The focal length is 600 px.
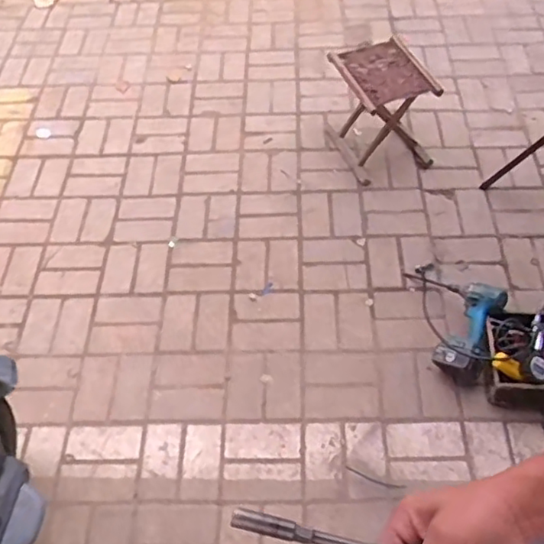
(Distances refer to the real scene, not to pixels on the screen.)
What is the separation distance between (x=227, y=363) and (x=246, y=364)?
5.1 cm

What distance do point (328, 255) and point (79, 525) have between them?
95.6 centimetres

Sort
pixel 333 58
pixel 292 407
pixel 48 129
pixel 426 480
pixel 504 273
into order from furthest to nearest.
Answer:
pixel 48 129, pixel 333 58, pixel 504 273, pixel 292 407, pixel 426 480

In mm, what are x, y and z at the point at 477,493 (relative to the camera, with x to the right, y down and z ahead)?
(147, 159, 421)

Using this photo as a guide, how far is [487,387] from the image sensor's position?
1458 millimetres

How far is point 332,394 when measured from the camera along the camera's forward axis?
1.492 m

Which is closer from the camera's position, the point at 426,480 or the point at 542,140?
the point at 426,480

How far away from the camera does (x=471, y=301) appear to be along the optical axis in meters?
1.511

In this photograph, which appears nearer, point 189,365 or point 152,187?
point 189,365

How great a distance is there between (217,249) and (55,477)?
29.80 inches

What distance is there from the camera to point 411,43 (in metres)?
2.234

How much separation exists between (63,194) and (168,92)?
557 millimetres

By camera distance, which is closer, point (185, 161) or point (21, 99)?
point (185, 161)

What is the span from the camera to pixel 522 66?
214.4 centimetres

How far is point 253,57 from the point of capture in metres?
2.284

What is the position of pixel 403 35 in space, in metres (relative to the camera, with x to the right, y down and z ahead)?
(0.482, -0.867, 2.233)

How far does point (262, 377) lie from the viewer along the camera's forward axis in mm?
1548

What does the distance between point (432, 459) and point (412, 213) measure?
29.03 inches

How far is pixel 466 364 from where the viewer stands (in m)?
1.414

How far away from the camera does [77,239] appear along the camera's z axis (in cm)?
186.1

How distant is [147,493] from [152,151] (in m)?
1.140

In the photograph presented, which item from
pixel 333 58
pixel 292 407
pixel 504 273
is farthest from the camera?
pixel 333 58

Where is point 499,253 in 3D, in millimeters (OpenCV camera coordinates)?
(648, -53, 1701)
